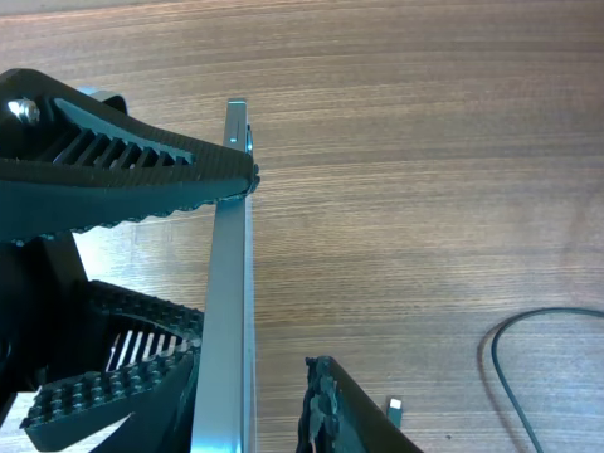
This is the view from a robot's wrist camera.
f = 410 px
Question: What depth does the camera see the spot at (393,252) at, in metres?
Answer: Around 0.400 m

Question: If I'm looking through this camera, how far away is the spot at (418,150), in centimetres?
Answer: Around 43.4 cm

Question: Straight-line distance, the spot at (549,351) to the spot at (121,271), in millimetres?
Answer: Around 396 mm

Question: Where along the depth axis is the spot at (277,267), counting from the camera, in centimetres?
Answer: Around 39.0 cm

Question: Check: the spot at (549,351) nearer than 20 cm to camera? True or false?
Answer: False

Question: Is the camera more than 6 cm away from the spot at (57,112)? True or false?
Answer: True

